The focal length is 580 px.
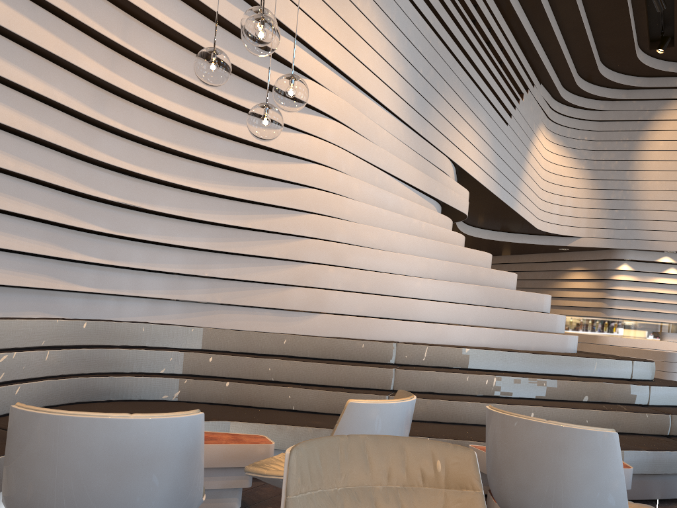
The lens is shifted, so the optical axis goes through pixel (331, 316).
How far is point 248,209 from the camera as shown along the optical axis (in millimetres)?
4037

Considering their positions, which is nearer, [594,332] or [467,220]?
[467,220]

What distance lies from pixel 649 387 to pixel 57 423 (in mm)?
4630

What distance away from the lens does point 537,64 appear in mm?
9126

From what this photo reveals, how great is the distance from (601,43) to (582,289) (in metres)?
4.56

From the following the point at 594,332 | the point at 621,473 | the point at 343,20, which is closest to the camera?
the point at 621,473

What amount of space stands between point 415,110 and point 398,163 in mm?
712

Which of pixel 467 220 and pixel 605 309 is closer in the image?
pixel 467 220

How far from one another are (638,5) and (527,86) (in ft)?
5.97

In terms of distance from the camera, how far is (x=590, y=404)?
4.56 metres

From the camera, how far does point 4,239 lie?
2.89 m

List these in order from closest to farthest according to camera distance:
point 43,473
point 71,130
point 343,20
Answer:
1. point 43,473
2. point 71,130
3. point 343,20

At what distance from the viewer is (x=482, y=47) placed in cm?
722

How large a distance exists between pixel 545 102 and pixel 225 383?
28.0 feet

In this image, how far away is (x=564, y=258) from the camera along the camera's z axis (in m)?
11.8

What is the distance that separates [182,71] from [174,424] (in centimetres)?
236

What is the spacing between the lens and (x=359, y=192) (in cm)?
462

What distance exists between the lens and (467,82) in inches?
263

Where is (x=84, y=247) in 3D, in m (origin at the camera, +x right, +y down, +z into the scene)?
(-1.46, -0.41, 3.44)

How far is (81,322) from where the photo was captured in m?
3.65

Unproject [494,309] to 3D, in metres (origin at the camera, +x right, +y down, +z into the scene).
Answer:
(1.41, -0.06, 5.04)

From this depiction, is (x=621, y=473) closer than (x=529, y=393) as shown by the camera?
Yes

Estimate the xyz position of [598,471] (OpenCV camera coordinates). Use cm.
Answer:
(99, 58, 217)
